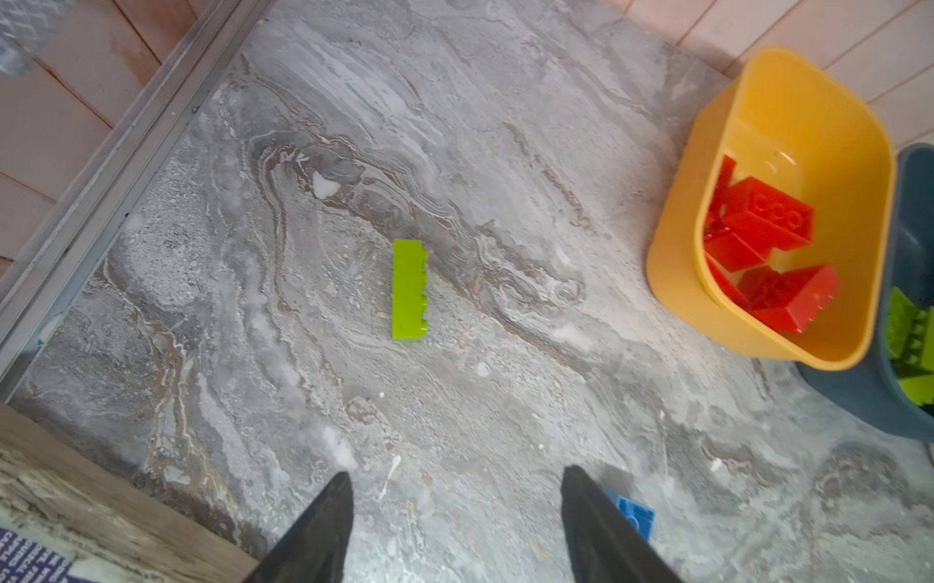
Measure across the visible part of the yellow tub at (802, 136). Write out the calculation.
Real size ≈ 24.0 cm
Edges: (740, 353), (832, 79)
Size in pixels = √((832 − 740)² + (353 − 79)²) = 289 px
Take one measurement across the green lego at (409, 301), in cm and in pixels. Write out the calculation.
Real size ≈ 6.3 cm
Edges: (409, 339), (410, 240)
Size in pixels = √((410 − 409)² + (339 − 240)²) = 99 px
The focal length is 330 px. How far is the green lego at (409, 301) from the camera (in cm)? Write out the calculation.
Depth = focal length × real size / size in pixels = 330 × 6.3 / 99 = 21.0 cm
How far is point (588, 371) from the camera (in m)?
0.266
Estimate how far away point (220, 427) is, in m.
0.211
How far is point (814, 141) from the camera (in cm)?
32.0
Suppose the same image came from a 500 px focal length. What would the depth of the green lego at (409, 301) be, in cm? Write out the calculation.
Depth = focal length × real size / size in pixels = 500 × 6.3 / 99 = 31.8 cm
